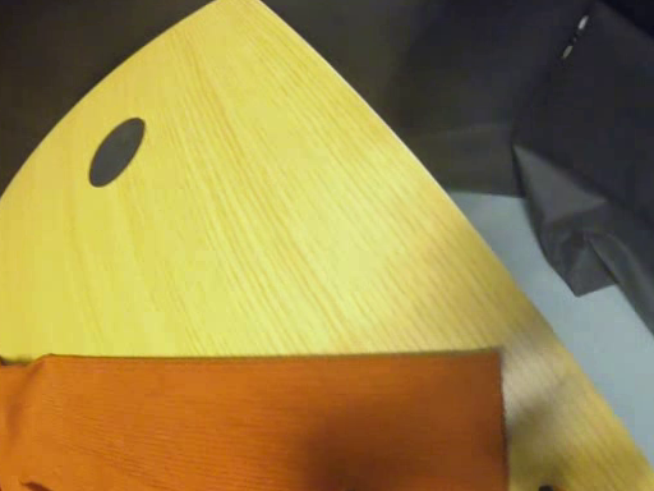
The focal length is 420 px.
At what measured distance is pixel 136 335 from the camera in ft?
0.60

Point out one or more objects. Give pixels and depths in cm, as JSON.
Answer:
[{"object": "table", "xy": [272, 238], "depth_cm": 16.5}, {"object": "ribbed sleeve cuff", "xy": [400, 468], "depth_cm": 11.5}]

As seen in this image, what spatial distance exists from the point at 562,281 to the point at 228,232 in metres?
0.82

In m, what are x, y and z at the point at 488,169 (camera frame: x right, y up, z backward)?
(0.341, 0.199, -0.843)

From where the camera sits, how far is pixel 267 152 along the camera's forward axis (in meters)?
0.18

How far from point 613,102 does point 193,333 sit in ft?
2.04

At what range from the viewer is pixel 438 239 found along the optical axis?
5.42 inches

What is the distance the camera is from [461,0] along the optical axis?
36.6cm

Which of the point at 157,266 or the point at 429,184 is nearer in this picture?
the point at 429,184

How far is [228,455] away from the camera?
0.461 feet

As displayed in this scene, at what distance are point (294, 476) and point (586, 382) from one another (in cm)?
10.9

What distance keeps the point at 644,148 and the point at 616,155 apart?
6.8cm

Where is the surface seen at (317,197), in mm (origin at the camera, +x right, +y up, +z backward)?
(-4, 21, -163)

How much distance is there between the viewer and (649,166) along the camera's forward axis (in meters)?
0.47

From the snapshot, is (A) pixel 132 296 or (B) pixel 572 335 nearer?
(A) pixel 132 296

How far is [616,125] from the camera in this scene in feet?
1.61

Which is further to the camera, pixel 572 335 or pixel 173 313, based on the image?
pixel 572 335

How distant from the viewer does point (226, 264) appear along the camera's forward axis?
17.1cm
